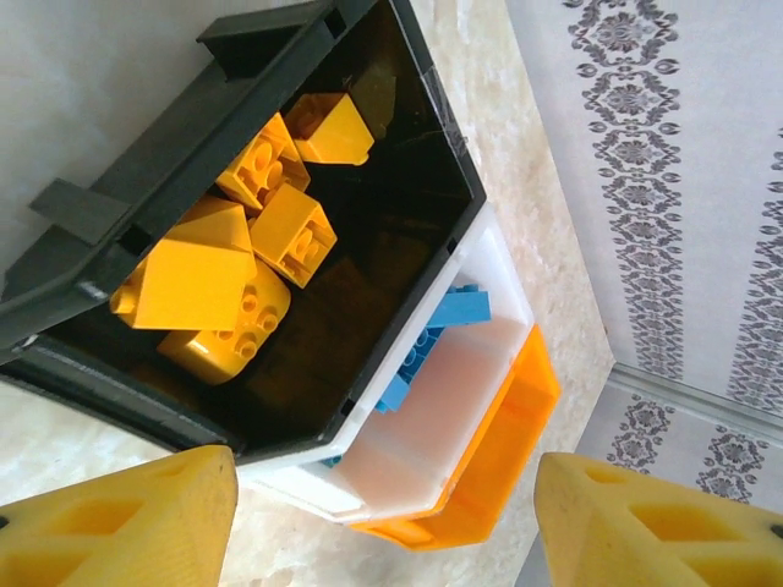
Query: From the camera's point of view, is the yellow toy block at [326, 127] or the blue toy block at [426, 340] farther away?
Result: Looks like the blue toy block.
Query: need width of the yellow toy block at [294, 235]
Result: About 1.3 in.
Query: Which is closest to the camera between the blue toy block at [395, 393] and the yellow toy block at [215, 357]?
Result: The yellow toy block is closest.
